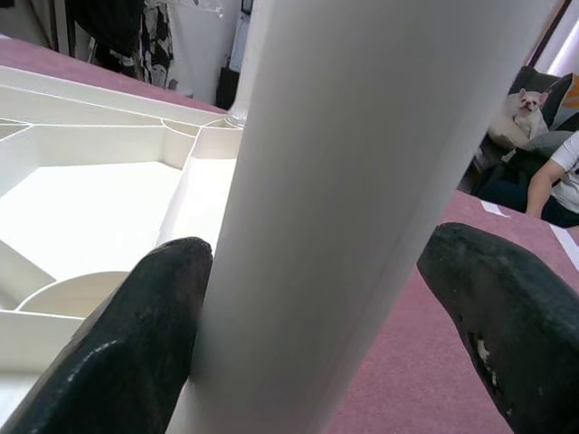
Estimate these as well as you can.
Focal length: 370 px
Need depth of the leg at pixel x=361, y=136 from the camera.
53 mm
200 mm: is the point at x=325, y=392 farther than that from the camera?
no
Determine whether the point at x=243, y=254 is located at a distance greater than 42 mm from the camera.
yes
